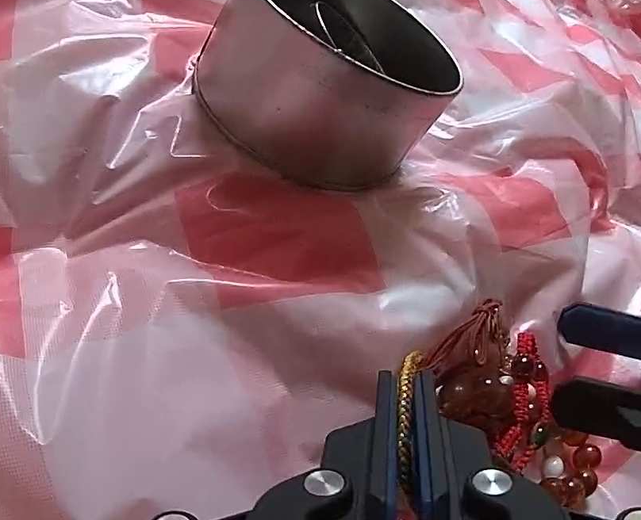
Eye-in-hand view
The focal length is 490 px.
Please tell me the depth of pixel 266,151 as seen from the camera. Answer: Estimated at 17 cm.
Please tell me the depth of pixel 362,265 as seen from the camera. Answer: Estimated at 16 cm.
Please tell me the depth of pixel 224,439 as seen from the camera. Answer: Estimated at 12 cm.
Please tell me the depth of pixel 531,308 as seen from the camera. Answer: Estimated at 19 cm.
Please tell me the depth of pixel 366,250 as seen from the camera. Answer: Estimated at 16 cm.
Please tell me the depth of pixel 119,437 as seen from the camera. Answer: Estimated at 10 cm.
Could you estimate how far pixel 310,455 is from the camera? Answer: The camera is 13 cm from pixel 310,455.
